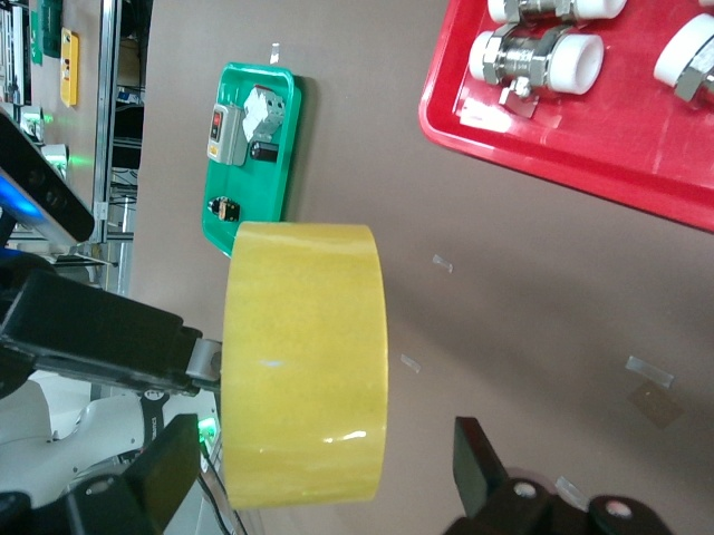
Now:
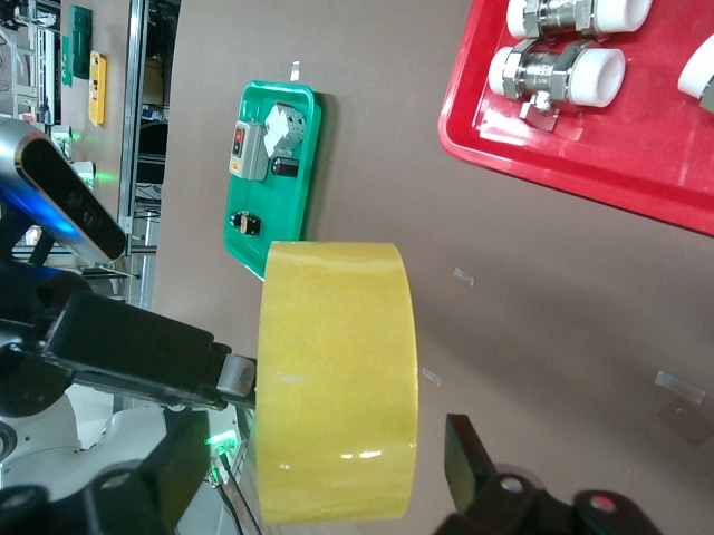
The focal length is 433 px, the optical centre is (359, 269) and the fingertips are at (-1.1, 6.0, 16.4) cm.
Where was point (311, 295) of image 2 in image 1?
[280, 276]
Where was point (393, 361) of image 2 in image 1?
[363, 342]
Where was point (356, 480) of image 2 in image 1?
[325, 463]
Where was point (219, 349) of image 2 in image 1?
[188, 333]
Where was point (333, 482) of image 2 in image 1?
[301, 465]
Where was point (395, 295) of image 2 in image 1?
[366, 276]
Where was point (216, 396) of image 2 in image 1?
[186, 381]
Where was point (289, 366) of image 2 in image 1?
[255, 347]
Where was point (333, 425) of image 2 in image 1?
[300, 406]
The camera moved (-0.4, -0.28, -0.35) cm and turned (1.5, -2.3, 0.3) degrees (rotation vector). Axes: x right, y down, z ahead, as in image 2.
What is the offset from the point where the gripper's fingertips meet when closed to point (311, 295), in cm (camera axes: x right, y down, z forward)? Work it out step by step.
Same point in image 1: (280, 276)
Lens distortion: small
With the camera's turn undone = (280, 276) rotated by (-1.5, 2.3, -0.3) degrees = (298, 288)
Shift in x = 298 - 311 = -13 px
Pixels from centre = 298 - 359 = -61 px
Depth = (focal length * move right - pixels from centre * move ahead) / shift = (433 * (-0.4) - (-61) * (-0.35)) / (-13) = (-173.2 - 21.35) / (-13) = -194.55 / (-13) = 15.0 cm
Right of the camera = (x - centre x) * depth / focal length = (311 - 359) * 15.0 / 433 = -1.7 cm
Down from the camera = (y - centre y) * depth / focal length = (295 - 269) * 15.0 / 433 = 0.9 cm
Offset = (right, down, depth) - fingertips = (-1.7, 0.9, 15.0) - (-1.1, 6.0, 16.4) = (-0.6, -5.1, -1.4) cm
Between the fingers? no
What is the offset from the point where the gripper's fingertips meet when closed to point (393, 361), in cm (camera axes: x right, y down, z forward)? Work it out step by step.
Same point in image 1: (363, 342)
Lens distortion: small
With the camera's turn undone = (363, 342) rotated by (-1.5, 2.3, -0.3) degrees = (381, 354)
Shift in x = 381 - 393 = -12 px
Pixels from centre = 381 - 359 = 22 px
Depth = (focal length * move right - pixels from centre * move ahead) / shift = (433 * (-0.4) - 22 * (-0.35)) / (-12) = (-173.2 - (-7.7)) / (-12) = -165.5 / (-12) = 13.8 cm
Right of the camera = (x - centre x) * depth / focal length = (393 - 359) * 13.8 / 433 = 1.1 cm
Down from the camera = (y - centre y) * depth / focal length = (361 - 269) * 13.8 / 433 = 2.9 cm
Offset = (right, down, depth) - fingertips = (1.1, 2.9, 13.8) - (-1.1, 6.0, 16.4) = (2.2, -3.1, -2.6) cm
Between the fingers? no
